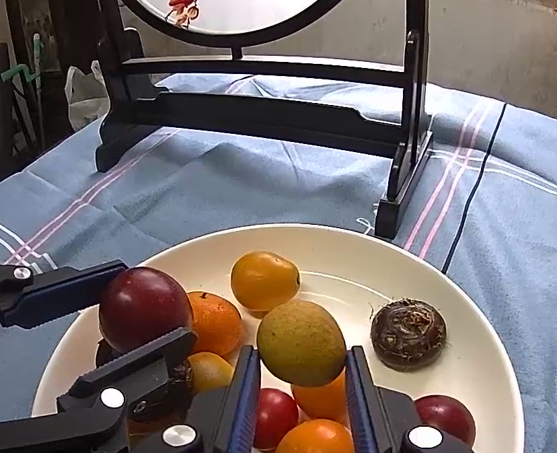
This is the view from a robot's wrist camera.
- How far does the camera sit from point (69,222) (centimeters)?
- 37.6 centimeters
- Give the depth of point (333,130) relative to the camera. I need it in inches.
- 14.5 inches
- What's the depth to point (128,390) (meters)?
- 0.119 meters
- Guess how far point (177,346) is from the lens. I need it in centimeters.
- 14.3 centimeters
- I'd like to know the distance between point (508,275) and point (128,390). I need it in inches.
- 10.3 inches
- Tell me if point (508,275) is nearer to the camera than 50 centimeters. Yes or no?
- Yes
